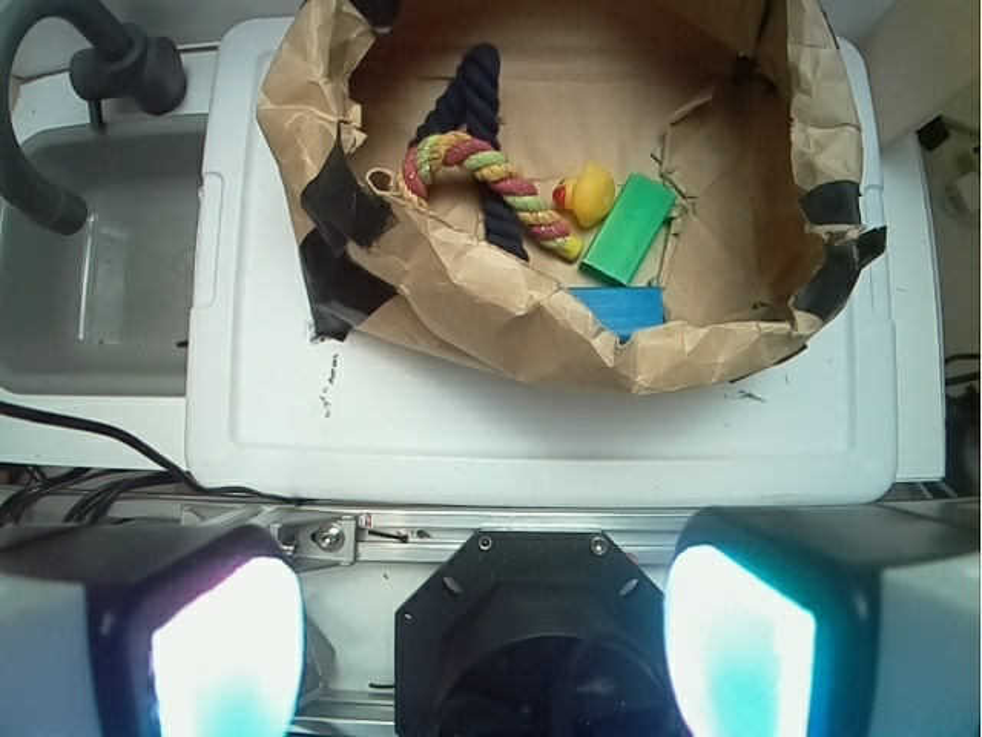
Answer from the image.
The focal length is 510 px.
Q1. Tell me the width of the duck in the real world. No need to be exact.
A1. 3 cm.

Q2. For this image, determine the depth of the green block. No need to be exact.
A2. 28 cm.

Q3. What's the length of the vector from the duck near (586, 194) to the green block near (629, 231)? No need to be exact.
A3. 3 cm.

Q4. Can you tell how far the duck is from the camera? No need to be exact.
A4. 27 cm.

